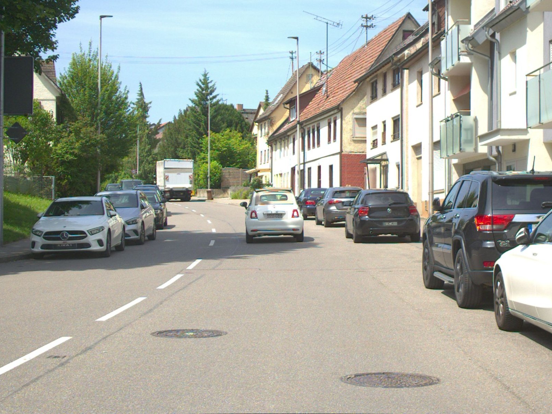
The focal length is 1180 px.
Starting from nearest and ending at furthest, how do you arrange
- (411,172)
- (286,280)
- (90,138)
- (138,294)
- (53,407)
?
(53,407) < (138,294) < (286,280) < (411,172) < (90,138)

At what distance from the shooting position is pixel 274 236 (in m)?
31.9

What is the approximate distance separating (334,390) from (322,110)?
64.9 metres

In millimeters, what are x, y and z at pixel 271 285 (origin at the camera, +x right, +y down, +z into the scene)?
(-70, 1275, 19321)

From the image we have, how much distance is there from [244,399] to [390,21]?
62.1 meters

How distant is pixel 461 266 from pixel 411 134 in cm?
3630

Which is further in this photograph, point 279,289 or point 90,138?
point 90,138

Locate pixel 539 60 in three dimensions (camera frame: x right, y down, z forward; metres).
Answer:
(6.80, -3.75, 30.46)

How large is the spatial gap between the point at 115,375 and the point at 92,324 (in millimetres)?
3770

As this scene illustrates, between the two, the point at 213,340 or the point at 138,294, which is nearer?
the point at 213,340

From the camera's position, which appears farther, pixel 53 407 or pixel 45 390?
pixel 45 390

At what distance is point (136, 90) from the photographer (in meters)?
61.8

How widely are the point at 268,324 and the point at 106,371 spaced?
3.87 metres

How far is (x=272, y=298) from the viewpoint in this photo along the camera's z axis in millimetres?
17027

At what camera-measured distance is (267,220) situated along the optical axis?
32.0 m

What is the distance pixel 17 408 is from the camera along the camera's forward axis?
8.32 m

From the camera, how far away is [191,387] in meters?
9.28

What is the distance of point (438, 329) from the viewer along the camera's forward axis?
43.8 feet

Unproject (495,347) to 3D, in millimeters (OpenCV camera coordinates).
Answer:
(2201, 1399, 11821)

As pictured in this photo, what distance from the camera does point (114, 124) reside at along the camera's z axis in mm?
59630

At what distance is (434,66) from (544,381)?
3734cm

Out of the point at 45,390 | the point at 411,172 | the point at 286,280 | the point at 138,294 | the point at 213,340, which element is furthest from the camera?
the point at 411,172

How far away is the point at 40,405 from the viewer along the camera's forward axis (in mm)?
8629
